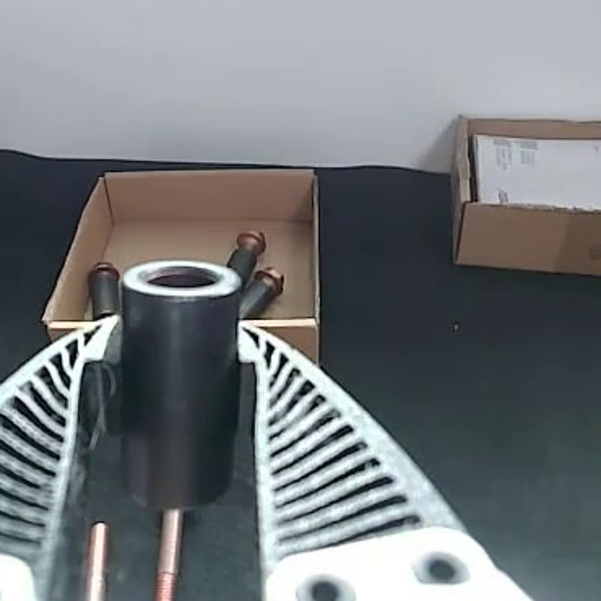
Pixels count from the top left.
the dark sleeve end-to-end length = 4 cm
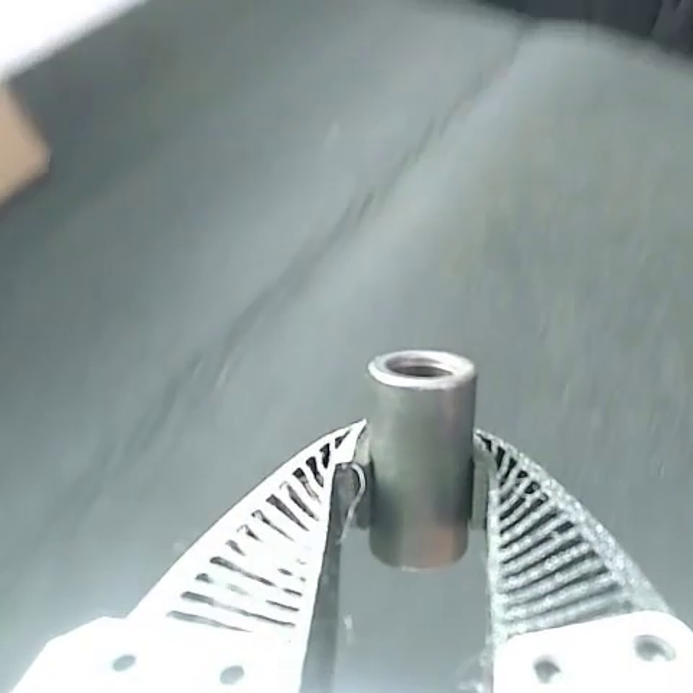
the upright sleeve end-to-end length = 4 cm
